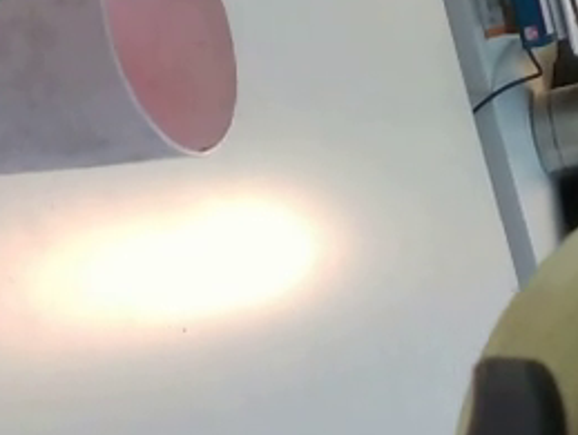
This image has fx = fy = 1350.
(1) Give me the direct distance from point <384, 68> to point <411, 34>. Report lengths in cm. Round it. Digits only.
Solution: 6
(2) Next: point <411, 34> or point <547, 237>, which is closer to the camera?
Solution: point <411, 34>
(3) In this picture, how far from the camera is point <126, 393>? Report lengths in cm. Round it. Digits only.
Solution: 42
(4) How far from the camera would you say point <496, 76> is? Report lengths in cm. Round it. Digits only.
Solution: 85
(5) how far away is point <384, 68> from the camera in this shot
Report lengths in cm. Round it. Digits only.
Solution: 69
